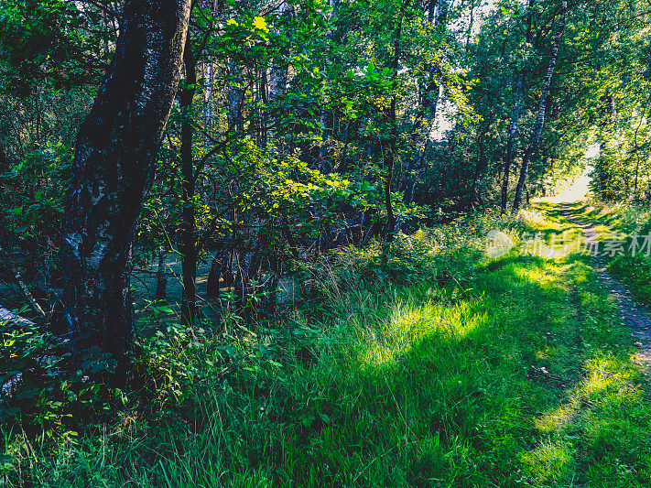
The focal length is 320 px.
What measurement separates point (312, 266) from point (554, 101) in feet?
108

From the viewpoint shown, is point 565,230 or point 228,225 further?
point 565,230

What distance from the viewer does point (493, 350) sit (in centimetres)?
422

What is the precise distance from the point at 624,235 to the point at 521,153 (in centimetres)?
1077

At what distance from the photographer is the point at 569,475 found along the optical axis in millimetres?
2574

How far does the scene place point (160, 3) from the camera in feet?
7.92

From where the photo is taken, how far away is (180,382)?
9.51ft

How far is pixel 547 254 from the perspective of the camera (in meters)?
10.1

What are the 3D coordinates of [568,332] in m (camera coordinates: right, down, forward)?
(3.93, 1.44, 5.19)

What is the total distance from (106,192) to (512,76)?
70.8ft

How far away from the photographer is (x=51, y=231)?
4738 mm

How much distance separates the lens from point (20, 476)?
1.96m

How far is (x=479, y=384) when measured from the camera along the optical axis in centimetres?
341

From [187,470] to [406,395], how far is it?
188 cm

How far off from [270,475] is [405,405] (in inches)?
51.8

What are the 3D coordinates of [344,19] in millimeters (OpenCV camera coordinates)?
(621, -7293, 10319)

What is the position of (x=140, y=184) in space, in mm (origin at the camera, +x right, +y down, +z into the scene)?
(-1508, -485, 2568)

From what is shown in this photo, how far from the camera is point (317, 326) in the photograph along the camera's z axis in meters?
4.33

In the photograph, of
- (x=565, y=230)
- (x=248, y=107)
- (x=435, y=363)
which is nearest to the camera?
(x=435, y=363)

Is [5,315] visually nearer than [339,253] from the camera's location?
Yes

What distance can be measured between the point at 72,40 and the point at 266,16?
234 centimetres

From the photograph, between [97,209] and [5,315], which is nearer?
[97,209]

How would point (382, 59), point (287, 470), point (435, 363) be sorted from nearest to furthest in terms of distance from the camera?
point (287, 470)
point (435, 363)
point (382, 59)
